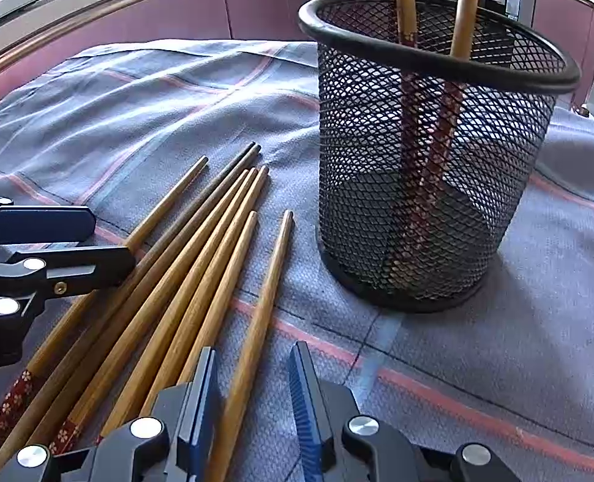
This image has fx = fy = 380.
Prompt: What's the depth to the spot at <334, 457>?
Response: I'd say 0.073 metres.

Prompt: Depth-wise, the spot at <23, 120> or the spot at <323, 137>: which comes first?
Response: The closer one is the spot at <323, 137>.

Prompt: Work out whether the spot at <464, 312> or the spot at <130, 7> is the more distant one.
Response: Farther: the spot at <130, 7>

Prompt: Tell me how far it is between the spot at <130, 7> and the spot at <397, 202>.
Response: Around 0.782 metres, point to point.

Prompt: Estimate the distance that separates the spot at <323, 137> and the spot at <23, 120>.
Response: Approximately 0.303 metres.

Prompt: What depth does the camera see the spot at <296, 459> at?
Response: About 0.102 metres.

